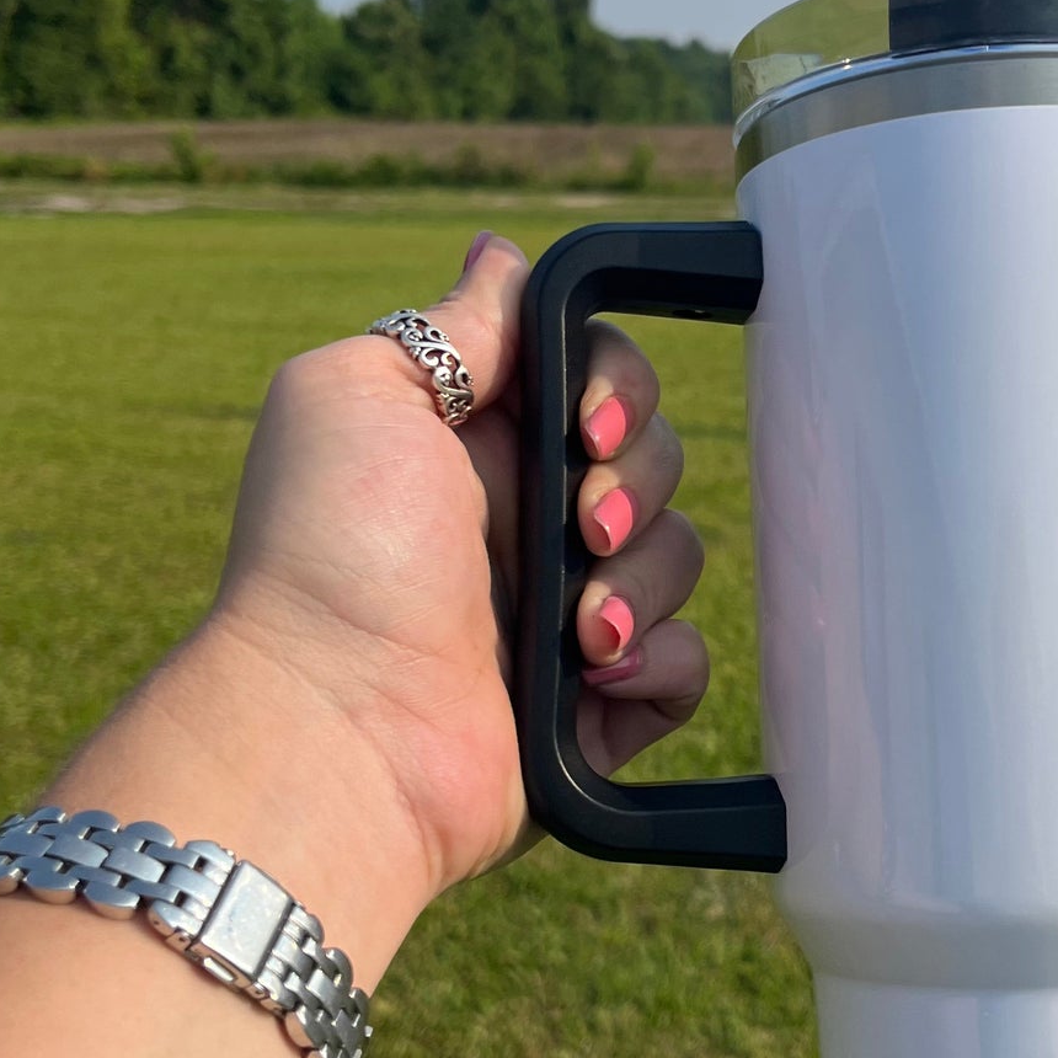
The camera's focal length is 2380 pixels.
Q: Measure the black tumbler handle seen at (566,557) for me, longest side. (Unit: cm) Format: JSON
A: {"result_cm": 12}
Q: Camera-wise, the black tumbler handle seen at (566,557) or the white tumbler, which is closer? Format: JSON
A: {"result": "white tumbler"}
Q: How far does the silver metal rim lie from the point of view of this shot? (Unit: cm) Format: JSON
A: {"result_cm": 39}
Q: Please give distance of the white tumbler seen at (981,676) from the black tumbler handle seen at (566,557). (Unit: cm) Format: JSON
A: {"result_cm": 10}
